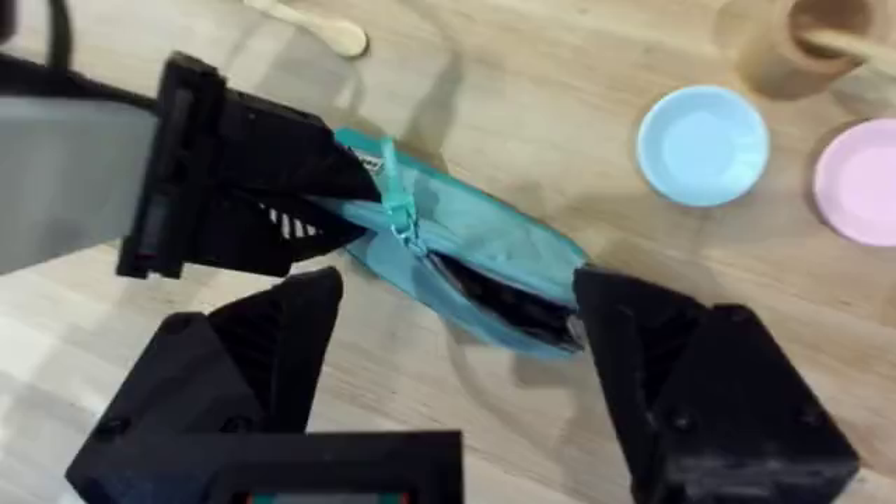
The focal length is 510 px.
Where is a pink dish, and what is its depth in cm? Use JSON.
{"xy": [857, 163], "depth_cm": 32.3}
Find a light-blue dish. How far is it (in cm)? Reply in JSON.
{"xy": [704, 130], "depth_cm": 33.9}
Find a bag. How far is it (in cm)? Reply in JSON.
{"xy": [465, 252], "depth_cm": 27.7}
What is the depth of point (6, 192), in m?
0.15
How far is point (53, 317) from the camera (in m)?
0.44
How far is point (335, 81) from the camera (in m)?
0.40
